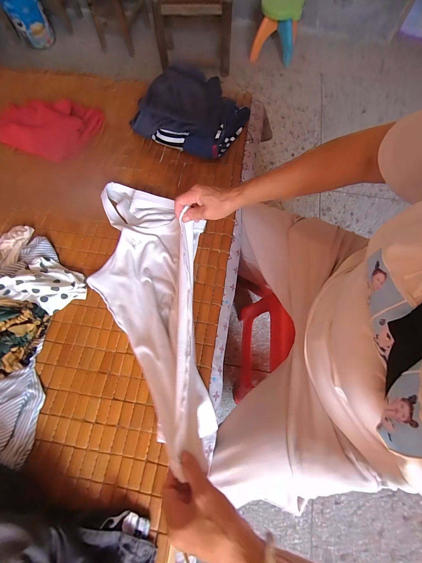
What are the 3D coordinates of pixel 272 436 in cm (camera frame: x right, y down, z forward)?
(9.6, 24.4, 36.6)

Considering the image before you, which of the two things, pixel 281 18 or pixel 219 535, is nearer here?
pixel 219 535

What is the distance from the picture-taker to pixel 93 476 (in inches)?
15.40

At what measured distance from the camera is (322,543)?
27.43 inches

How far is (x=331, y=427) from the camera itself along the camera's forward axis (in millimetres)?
324

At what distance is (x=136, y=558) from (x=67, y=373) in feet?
0.994

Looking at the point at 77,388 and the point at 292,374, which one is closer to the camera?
the point at 292,374

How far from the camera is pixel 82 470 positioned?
39.5cm

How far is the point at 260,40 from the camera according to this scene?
4.354 ft

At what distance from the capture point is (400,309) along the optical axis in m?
0.202

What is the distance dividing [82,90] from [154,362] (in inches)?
32.09

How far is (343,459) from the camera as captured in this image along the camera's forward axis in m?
0.312

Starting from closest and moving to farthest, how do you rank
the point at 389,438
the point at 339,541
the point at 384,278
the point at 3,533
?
the point at 389,438, the point at 384,278, the point at 3,533, the point at 339,541

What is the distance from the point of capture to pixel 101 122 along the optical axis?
0.683m

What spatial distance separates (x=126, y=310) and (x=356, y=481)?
458mm

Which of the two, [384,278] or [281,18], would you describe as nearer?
[384,278]

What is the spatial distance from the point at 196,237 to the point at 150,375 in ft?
0.956

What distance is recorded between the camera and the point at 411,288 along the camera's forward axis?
0.195m

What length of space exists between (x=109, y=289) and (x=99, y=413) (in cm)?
23.8

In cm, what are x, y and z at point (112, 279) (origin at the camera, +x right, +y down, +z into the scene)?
(-21.5, -0.4, 50.6)

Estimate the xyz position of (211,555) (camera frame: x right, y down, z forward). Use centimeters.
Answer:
(0.0, 27.5, 23.3)

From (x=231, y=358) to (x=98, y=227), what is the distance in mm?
626

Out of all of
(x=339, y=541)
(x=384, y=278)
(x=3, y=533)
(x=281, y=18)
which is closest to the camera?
(x=384, y=278)
